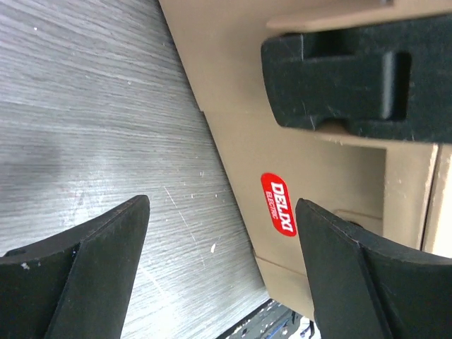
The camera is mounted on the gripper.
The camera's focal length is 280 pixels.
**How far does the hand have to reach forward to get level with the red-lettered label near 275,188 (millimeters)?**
57

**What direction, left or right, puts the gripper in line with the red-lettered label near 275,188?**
right

